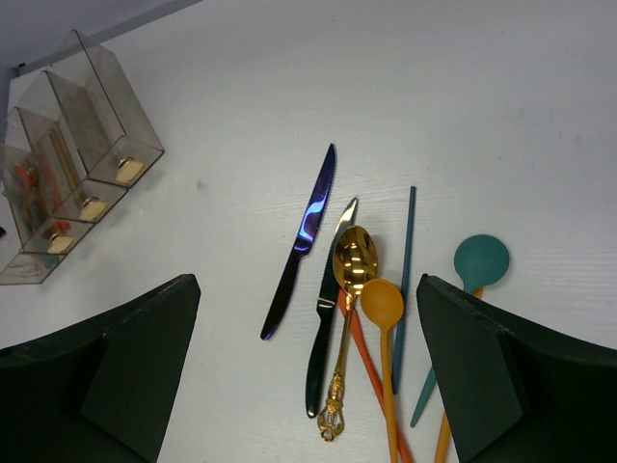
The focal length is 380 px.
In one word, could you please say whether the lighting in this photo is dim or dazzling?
Dim
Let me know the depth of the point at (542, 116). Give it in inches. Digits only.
12.1
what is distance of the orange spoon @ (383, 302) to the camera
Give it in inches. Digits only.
13.3
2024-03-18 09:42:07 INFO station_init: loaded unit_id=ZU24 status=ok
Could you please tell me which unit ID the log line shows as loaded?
The unit ID loaded is ZU24.
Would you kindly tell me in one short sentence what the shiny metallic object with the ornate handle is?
It is a gold-coloured spoon.
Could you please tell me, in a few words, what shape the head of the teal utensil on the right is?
Rounded, nearly circular
